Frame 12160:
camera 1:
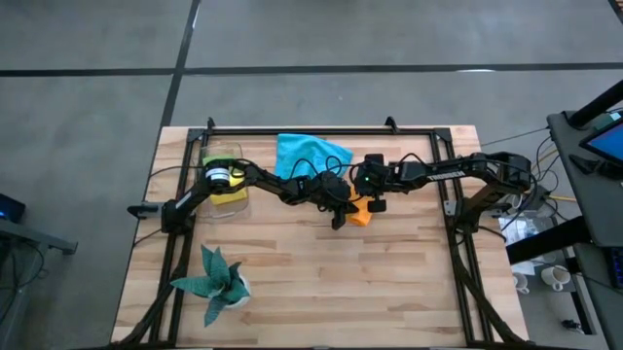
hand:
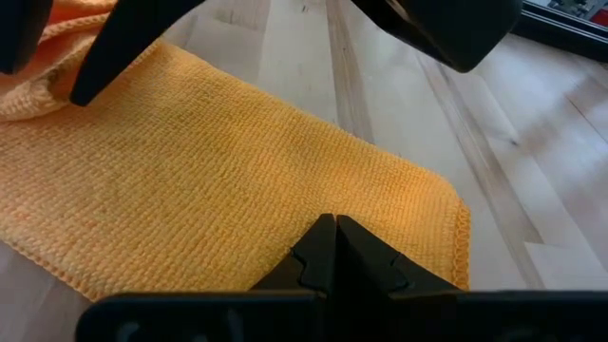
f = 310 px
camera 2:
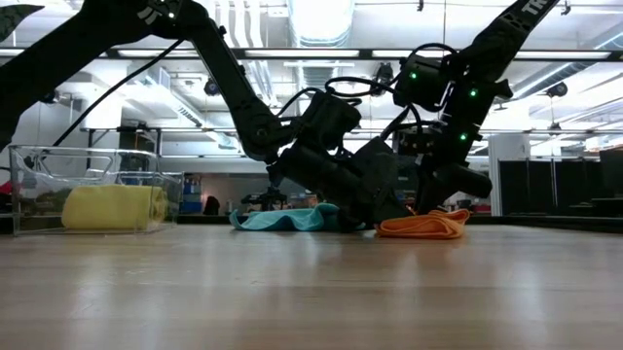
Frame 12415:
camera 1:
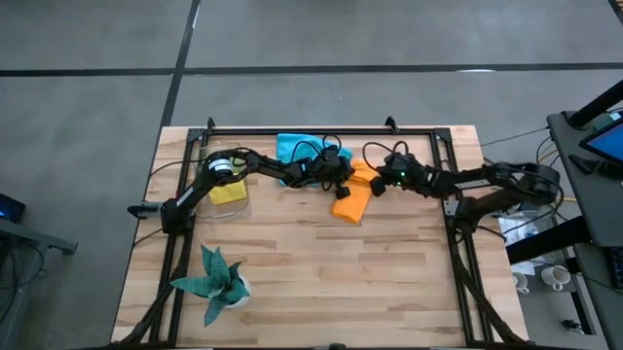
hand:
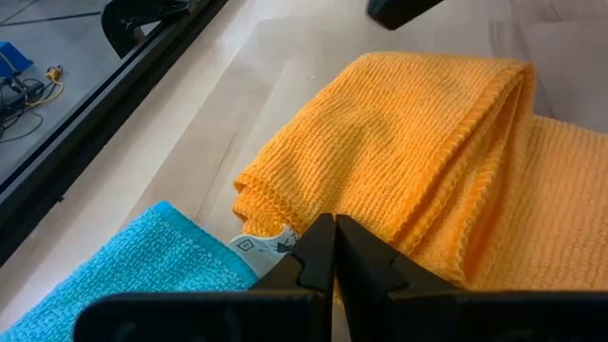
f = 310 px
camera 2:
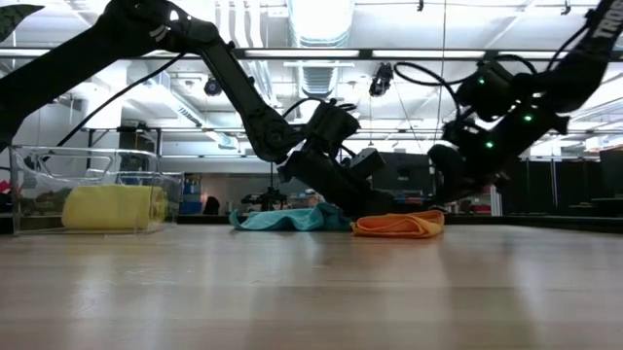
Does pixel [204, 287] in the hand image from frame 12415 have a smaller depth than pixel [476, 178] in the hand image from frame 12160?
Yes.
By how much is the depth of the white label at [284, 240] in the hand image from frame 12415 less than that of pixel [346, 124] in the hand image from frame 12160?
5.5cm.
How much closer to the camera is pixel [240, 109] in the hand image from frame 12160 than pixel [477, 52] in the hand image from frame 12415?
3.0cm.
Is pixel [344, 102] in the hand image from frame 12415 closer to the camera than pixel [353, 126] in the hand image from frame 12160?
Yes.
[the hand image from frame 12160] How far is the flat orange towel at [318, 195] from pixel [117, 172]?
About 7.0cm.
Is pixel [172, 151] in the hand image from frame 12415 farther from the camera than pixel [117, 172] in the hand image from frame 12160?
Yes.
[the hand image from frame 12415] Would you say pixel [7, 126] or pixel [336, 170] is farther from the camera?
Pixel [7, 126].
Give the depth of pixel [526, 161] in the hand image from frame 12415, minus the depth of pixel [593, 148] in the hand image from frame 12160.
-11.5cm.
